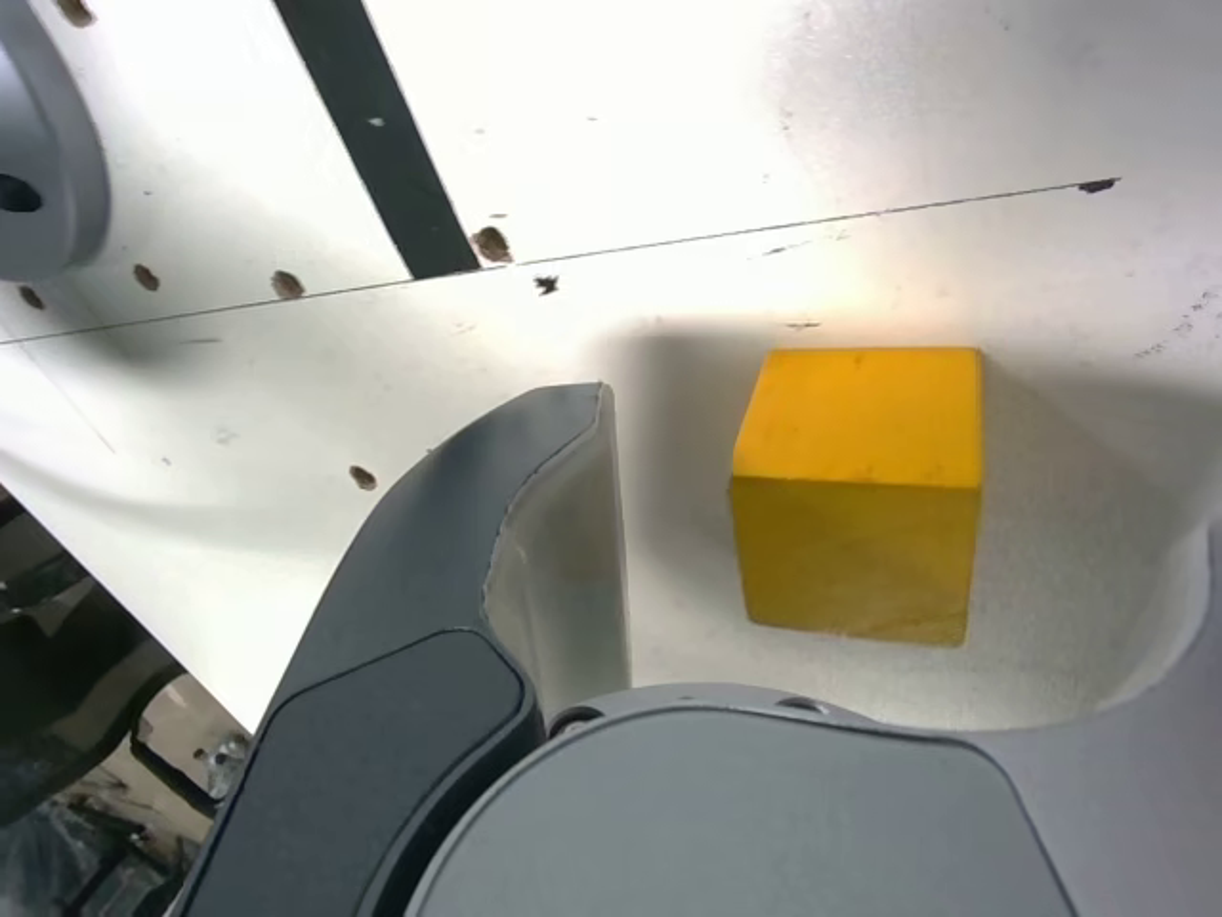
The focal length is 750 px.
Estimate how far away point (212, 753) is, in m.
2.87
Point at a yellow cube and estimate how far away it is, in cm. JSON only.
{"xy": [860, 467], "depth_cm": 12.1}
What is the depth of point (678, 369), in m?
0.17
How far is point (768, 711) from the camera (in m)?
0.06
